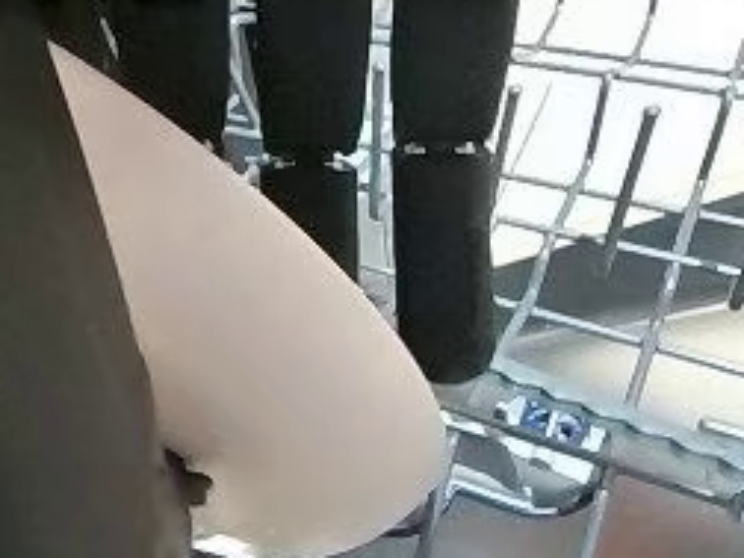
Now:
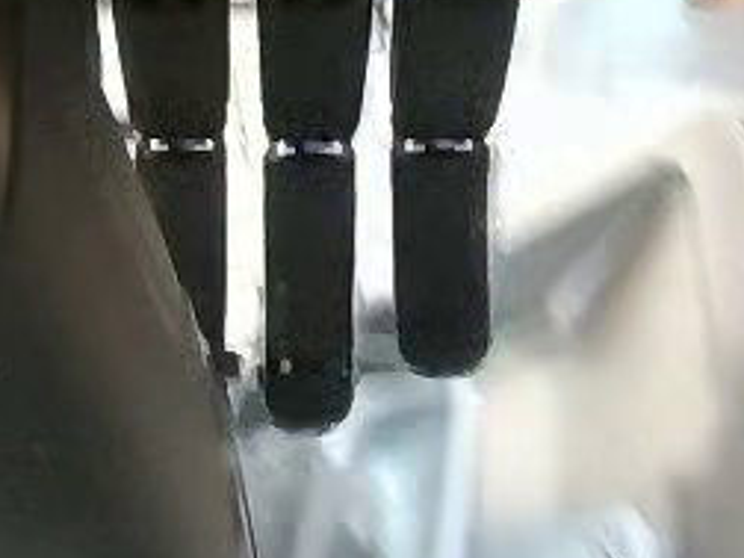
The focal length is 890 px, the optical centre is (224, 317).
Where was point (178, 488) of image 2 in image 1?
on the gripper
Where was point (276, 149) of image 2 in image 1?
moved
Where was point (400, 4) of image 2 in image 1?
on the gripper
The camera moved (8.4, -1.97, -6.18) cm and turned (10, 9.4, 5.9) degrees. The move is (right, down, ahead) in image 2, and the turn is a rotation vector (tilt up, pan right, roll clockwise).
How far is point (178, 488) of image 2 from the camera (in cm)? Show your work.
Match in image 1: it moves with the camera, so can't triangulate
Depth ~ 7.6 cm
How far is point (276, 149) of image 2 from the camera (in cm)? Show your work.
Match in image 1: it moved, so can't triangulate
Depth ~ 13.2 cm
